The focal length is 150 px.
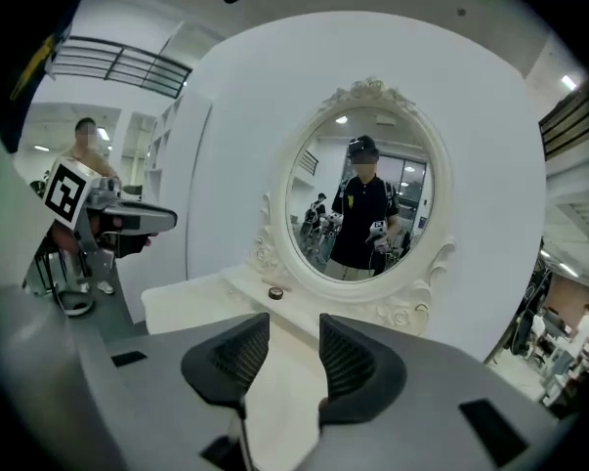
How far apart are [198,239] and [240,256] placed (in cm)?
59.1

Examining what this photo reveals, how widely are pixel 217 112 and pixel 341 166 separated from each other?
3.618ft

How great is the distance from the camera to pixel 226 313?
1.468ft

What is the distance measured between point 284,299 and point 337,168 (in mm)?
469

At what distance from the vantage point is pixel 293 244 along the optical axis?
533 mm

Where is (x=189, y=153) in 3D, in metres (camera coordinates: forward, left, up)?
(1.004, 0.872, 0.689)

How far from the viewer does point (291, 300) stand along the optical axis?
0.47 meters

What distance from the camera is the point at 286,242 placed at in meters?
0.51

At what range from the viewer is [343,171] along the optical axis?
44.9 centimetres

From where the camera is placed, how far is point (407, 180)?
35.3 cm

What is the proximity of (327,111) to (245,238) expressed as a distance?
0.62 m

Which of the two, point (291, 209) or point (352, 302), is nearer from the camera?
point (352, 302)

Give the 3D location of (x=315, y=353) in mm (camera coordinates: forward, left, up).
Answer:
(366, -64, -351)

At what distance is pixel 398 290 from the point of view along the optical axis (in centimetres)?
32.9

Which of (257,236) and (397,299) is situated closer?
(397,299)

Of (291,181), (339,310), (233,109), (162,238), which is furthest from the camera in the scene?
(162,238)

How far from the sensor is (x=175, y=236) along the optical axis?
1.09m

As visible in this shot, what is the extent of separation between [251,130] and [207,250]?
0.84 meters

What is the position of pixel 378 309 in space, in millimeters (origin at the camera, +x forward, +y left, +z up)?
(362, -241, -210)

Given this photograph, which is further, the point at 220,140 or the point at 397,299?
the point at 220,140

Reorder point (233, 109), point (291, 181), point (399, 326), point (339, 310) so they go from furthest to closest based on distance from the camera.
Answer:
point (233, 109) → point (291, 181) → point (339, 310) → point (399, 326)

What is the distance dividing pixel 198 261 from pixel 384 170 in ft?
4.48

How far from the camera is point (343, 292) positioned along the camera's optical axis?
1.328ft
